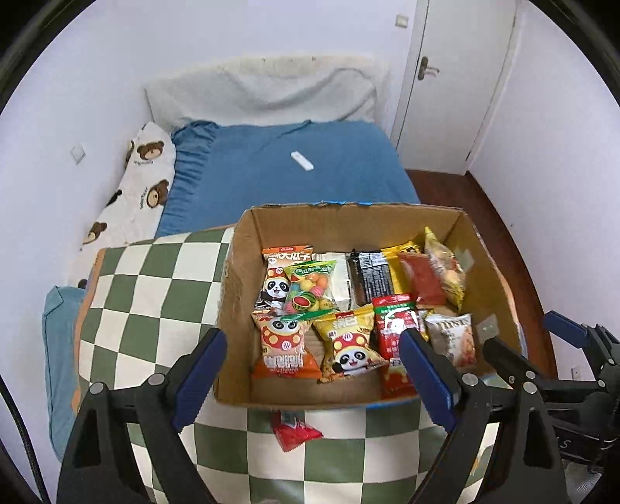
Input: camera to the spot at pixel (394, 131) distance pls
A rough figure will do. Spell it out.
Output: One thousand five hundred seventeen millimetres
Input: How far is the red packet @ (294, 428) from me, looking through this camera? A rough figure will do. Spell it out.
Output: Two hundred thirty-four millimetres
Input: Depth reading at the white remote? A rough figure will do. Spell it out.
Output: One thousand ninety-nine millimetres
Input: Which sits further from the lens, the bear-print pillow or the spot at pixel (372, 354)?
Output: The bear-print pillow
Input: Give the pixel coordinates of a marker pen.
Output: Marker pen not visible
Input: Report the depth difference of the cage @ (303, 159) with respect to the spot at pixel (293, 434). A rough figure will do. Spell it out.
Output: Not in the image
